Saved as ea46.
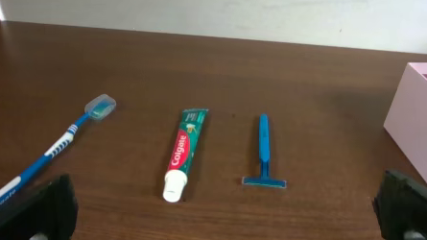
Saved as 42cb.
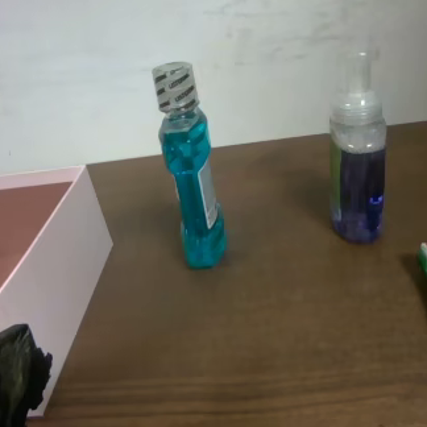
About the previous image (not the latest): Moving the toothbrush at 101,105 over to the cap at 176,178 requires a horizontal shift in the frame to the right.
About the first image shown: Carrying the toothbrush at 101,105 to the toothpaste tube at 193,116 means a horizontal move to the right in the frame.
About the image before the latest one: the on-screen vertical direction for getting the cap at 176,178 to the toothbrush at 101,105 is up
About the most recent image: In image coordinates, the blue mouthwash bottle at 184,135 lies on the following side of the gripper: left.
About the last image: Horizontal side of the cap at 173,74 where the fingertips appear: right
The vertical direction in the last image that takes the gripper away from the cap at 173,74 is down.
